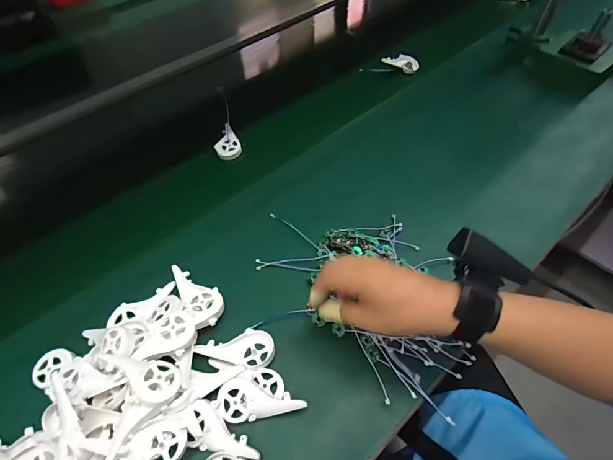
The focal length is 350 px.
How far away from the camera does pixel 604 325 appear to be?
0.993ft

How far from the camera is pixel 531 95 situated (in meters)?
0.744

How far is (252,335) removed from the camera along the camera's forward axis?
0.424 metres

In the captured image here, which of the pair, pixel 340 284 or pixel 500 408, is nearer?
pixel 340 284

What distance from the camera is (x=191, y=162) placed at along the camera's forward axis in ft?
2.035

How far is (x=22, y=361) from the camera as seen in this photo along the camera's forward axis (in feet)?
1.316

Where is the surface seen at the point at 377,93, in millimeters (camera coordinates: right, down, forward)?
(155, -297, 759)

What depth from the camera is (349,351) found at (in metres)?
0.410

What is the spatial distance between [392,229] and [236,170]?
30.4cm

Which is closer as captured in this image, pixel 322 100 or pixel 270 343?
pixel 270 343

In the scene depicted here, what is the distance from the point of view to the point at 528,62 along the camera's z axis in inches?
30.05

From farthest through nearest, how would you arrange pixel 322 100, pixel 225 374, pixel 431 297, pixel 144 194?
1. pixel 322 100
2. pixel 144 194
3. pixel 225 374
4. pixel 431 297

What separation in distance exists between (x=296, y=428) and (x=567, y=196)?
51.7cm

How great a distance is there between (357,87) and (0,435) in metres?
0.793

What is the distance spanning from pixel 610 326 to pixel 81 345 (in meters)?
0.555

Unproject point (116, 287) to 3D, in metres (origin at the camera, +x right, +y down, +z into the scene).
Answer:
(-0.266, 0.081, 0.487)

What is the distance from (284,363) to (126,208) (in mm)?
356

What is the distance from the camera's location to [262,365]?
40.3cm

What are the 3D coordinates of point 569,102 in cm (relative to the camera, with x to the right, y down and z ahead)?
(52.6, -25.5, 70.0)

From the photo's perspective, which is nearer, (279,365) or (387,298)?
(387,298)

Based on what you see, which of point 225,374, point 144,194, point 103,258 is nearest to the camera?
point 225,374

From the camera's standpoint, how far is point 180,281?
1.519 ft

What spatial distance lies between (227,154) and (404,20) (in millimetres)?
942
